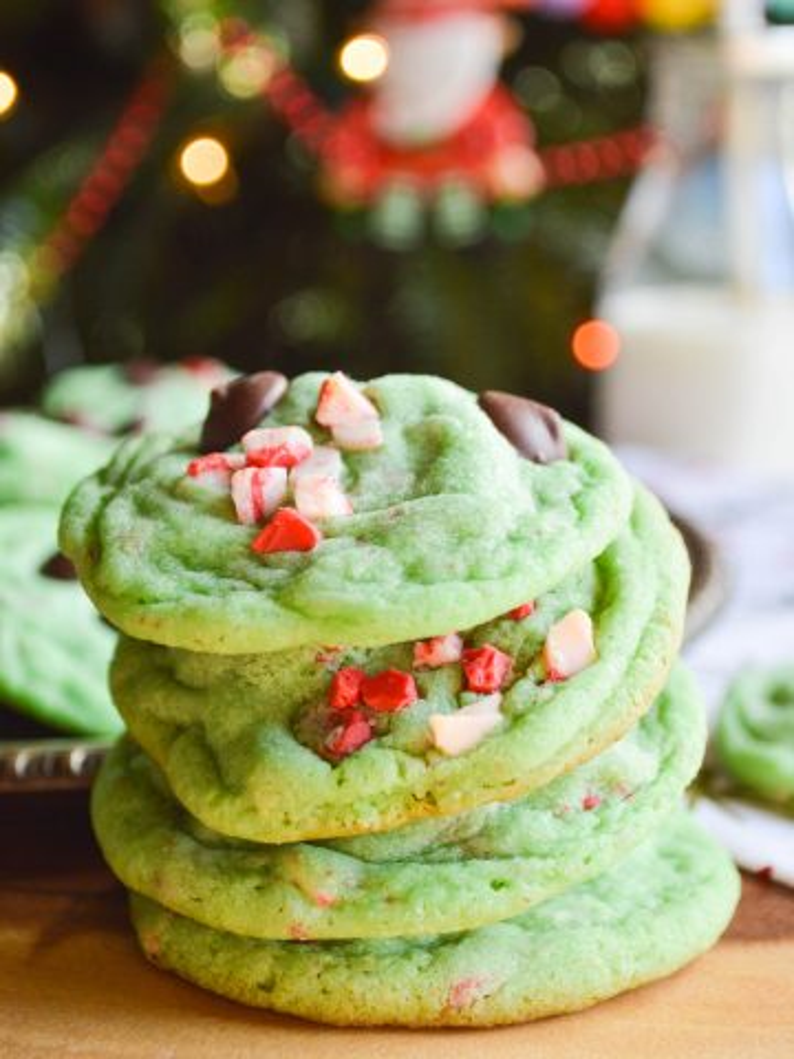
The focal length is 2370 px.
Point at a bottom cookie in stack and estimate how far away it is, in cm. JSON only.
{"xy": [437, 894], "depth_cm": 27.7}
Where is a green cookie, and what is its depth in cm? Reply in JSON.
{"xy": [406, 857], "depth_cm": 28.4}
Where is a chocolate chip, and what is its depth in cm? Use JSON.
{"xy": [239, 409], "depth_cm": 30.3}
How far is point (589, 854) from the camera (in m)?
0.280
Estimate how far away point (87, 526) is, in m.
0.295
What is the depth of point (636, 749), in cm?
29.4
